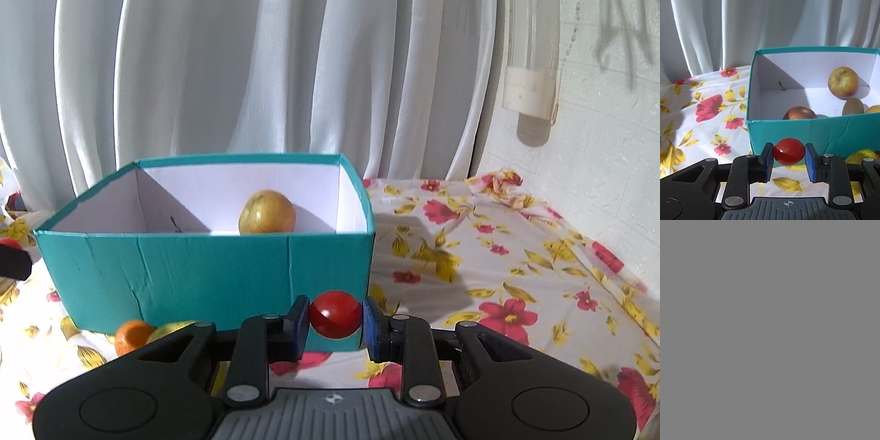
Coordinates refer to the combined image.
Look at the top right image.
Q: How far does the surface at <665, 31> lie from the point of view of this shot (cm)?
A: Roughly 39.8 cm.
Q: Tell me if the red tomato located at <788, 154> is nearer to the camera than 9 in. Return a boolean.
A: True
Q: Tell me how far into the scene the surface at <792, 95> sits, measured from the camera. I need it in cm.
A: 41.5 cm from the camera.
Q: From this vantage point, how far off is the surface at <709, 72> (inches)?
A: It's roughly 19.2 in from the lens.
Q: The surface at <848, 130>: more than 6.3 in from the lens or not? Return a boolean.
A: True
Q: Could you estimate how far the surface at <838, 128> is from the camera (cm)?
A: 22.2 cm.
